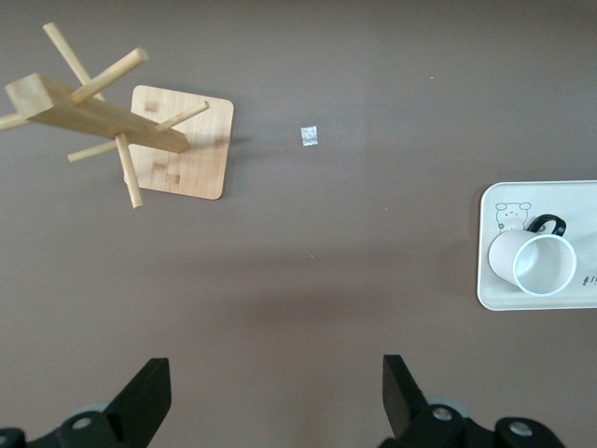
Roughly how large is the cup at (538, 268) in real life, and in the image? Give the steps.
Physical size ≈ 10.8 cm
Edges: (521, 230), (550, 295)
Apparent size = √((550 − 521)² + (295 − 230)²) = 71 px
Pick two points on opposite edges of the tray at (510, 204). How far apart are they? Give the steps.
Physical size ≈ 21.9 cm
Edges: (537, 182), (537, 309)
Apparent size = 309 − 182 = 127 px
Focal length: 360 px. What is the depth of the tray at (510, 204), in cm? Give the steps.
Depth = focal length × physical size ÷ apparent size = 360 × 21.9 ÷ 127 = 62.1 cm
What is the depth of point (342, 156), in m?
0.588
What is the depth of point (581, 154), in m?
0.592
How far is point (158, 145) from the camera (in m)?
0.483
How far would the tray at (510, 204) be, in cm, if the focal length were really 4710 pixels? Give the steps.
Depth = focal length × physical size ÷ apparent size = 4710 × 21.9 ÷ 127 = 812.2 cm
